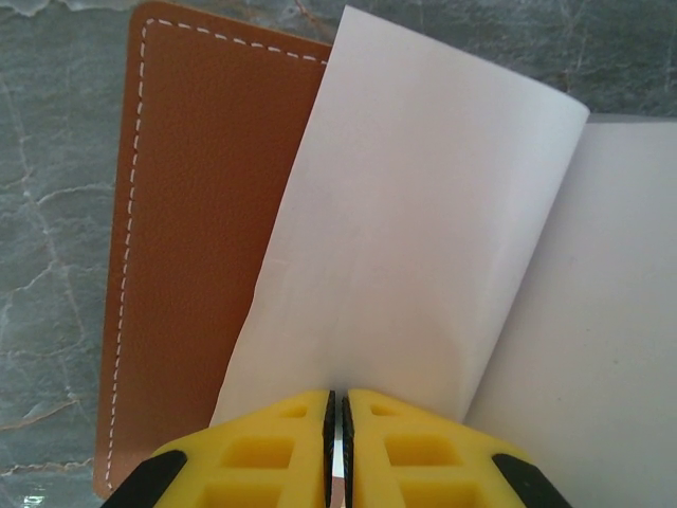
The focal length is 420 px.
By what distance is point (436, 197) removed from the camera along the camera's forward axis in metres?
0.08

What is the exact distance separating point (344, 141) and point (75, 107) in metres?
0.05

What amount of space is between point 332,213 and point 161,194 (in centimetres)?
3.4

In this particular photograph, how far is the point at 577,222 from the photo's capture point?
0.08 m

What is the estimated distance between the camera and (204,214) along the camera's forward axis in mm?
82

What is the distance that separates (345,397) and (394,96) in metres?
0.06

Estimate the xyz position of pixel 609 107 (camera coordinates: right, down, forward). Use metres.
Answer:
(0.058, -0.031, 0.086)

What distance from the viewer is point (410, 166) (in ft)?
0.26

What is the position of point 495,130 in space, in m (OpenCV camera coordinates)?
(0.031, -0.024, 0.079)

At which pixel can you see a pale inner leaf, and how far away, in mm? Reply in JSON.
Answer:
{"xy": [413, 234], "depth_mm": 84}

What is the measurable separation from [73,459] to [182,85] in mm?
88

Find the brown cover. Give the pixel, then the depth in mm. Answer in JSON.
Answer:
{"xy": [202, 243], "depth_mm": 83}

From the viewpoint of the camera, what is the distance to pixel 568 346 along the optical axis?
79 mm

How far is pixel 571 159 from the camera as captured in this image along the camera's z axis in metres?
0.08

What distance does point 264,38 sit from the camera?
75 mm

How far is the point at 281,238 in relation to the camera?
0.08 meters
